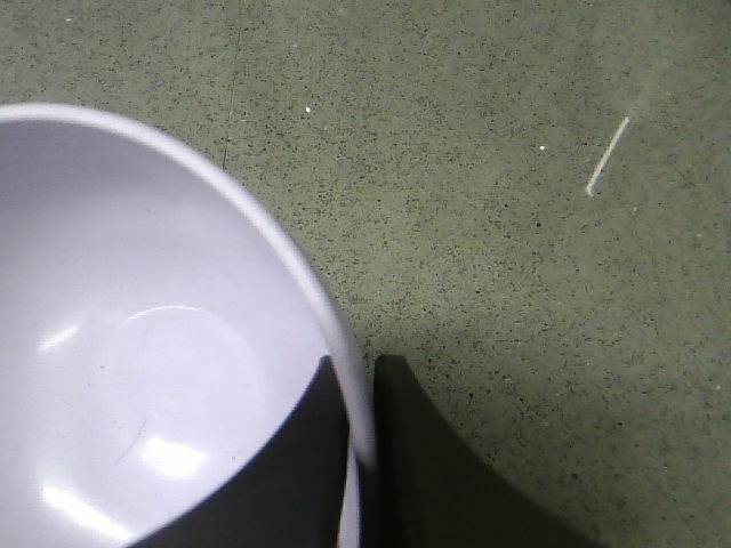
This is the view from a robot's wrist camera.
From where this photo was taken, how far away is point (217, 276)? 14.6 cm.
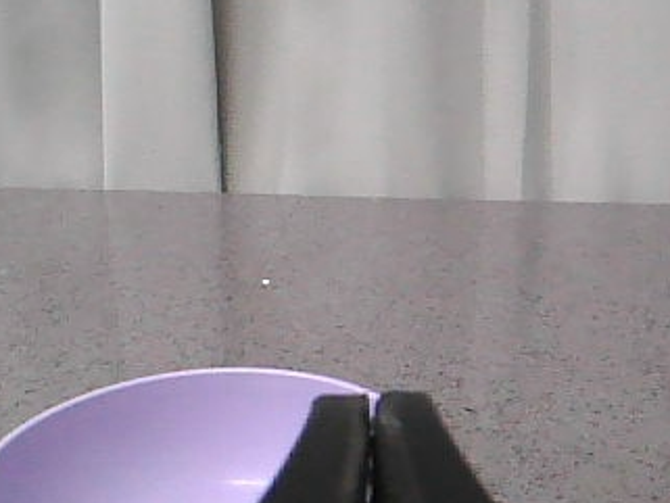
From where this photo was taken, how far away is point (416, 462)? 9.8 cm.
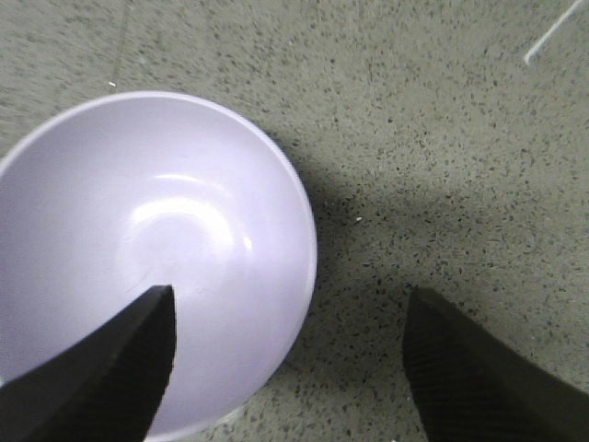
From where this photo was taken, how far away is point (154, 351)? 9.7 cm.
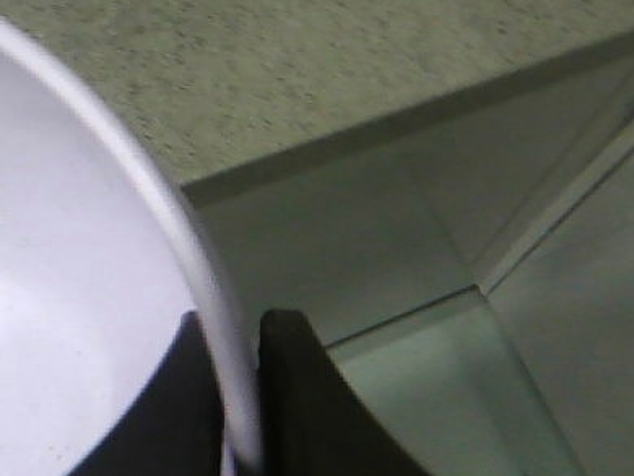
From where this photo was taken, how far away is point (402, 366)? 120.0 cm.
